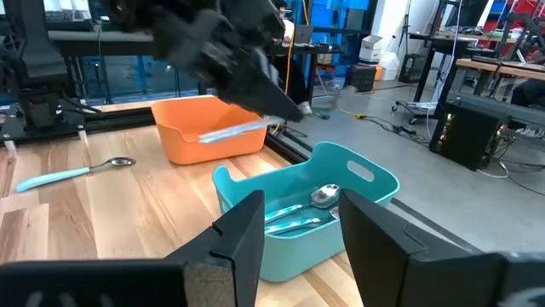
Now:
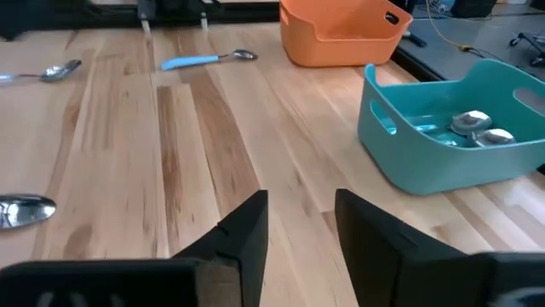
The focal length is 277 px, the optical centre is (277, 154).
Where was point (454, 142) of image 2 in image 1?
[314, 219]
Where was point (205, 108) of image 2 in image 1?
[61, 228]
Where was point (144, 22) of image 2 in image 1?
[8, 142]
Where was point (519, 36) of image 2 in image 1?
[396, 103]
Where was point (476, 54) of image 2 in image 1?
[369, 120]
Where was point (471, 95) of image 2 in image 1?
[321, 172]
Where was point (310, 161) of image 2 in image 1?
hidden
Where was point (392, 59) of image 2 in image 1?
[266, 145]
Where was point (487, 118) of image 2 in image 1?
[336, 190]
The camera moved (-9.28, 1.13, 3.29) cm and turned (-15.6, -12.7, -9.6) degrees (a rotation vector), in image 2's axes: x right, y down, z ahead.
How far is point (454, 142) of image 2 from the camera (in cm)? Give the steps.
Same point in image 1: (314, 219)
Lens distortion: small
With the camera's turn undone = (314, 219) rotated by (15.6, 12.7, 9.6) degrees = (372, 154)
Shift in x = 372 − 454 = -82 px
Pixels from centre = 372 − 277 = 95 px
Depth = (focal length × move right − pixels from centre × move ahead) / shift = (277 × (-9.28) − 95 × 3.29) / (-82) = (-2570.56 − 312.55) / (-82) = -2883.11 / (-82) = 35.2 cm
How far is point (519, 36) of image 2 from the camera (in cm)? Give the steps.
Same point in image 1: (396, 103)
Lens distortion: small
With the camera's turn undone = (396, 103) rotated by (15.6, 12.7, 9.6) degrees = (510, 37)
Shift in x = 510 − 519 = -9 px, too small to triangulate
Depth by eye ≈ 306.9 cm
